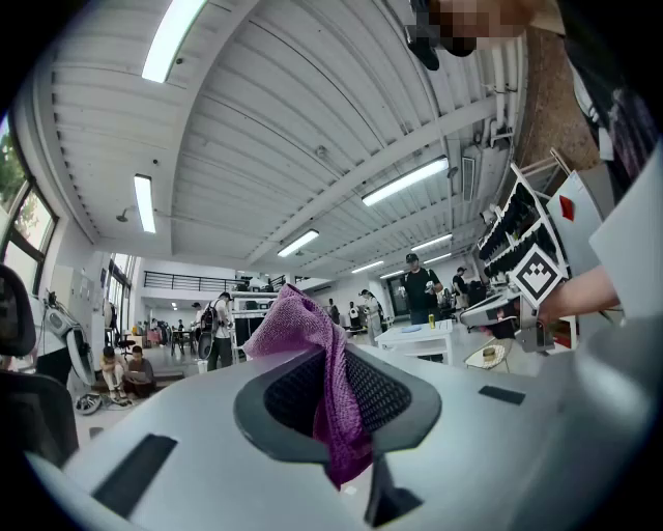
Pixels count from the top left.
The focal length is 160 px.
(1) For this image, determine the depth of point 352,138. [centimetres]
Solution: The depth is 147.9 centimetres.
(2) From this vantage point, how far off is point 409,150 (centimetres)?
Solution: Maybe 148.6 centimetres.
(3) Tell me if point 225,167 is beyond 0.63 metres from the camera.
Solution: yes
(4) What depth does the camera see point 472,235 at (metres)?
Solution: Looks like 4.138 metres.
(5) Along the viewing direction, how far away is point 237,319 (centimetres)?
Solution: Point 237,319 sits about 234.8 centimetres away.
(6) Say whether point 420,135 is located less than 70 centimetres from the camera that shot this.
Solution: no
